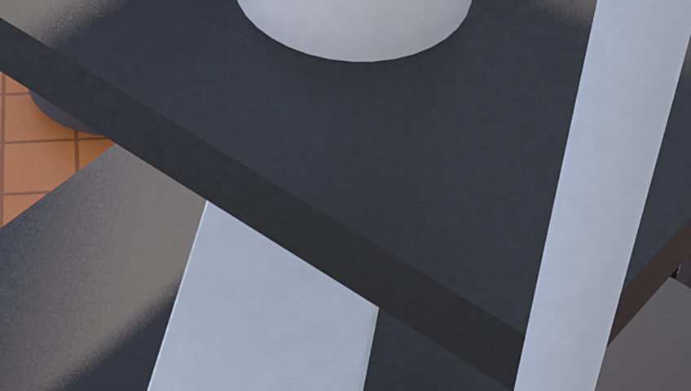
Q1. Which is nearer to the camera, would you say: the surface at [406, 89] or the surface at [197, 386]?
A1. the surface at [406, 89]

Q2. Where along the depth axis is the surface at [240, 102], counting from the camera? A rough figure will do. Spell it out.
A2. thirty-six centimetres

Q3. Checking: how far is the surface at [37, 268] from the surface at [565, 78]? A rough figure will do. Spell it out.
A3. twenty-four centimetres

